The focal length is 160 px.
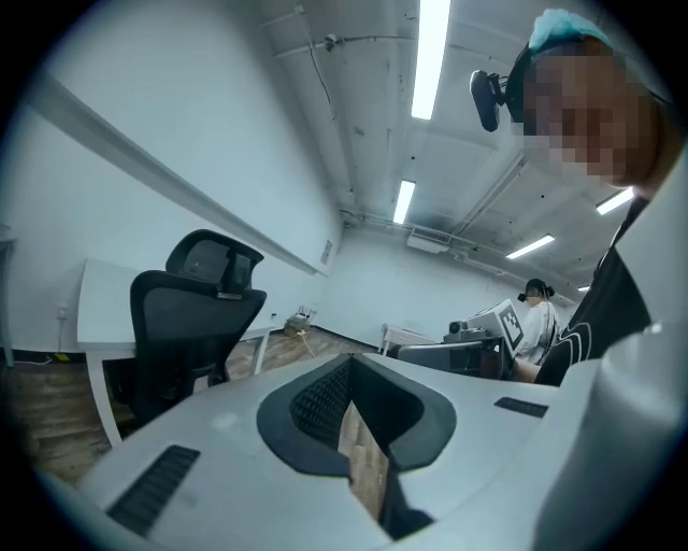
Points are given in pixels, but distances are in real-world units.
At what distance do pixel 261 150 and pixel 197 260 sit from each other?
1.538 metres

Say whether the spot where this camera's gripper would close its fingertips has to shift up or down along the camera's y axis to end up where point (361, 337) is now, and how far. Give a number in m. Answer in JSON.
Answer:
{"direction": "down", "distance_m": 1.483}

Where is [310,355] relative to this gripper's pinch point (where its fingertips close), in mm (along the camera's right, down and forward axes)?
(-594, 1271, 2355)

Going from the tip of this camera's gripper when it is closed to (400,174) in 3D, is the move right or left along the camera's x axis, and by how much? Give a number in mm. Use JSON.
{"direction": "right", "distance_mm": 914}

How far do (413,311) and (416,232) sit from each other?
6.098 feet

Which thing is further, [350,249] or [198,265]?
[350,249]

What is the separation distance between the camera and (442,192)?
8.146 feet

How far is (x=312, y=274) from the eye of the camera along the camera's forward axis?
11.222 feet

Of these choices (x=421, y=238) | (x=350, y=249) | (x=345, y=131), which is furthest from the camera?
(x=350, y=249)

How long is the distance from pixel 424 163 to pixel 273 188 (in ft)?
7.219

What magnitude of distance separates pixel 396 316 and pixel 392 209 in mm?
2508

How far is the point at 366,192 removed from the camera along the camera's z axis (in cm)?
308.0

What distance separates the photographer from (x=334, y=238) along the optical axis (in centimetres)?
383.7

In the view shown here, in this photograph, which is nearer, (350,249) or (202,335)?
(202,335)

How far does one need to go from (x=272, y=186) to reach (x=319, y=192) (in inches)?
44.55

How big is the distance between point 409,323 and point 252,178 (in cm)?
401.0

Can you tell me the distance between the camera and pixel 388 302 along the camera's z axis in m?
3.860

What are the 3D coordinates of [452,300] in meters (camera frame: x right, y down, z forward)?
(2.642, 0.647, 3.605)

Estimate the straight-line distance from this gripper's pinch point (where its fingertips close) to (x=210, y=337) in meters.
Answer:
0.658

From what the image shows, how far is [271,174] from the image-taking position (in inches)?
59.52

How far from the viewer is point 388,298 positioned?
3876mm

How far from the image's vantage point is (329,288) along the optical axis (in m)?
4.153

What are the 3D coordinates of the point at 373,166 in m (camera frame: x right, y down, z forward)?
(0.463, -1.827, 2.412)

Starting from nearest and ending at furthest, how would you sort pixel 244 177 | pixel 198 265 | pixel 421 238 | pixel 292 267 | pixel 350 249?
pixel 198 265 < pixel 244 177 < pixel 292 267 < pixel 421 238 < pixel 350 249

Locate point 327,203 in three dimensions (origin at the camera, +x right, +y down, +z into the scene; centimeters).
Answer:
(-35.7, -136.2, 295.4)

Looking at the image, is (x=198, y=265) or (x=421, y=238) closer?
(x=198, y=265)

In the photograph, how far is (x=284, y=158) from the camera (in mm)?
1579
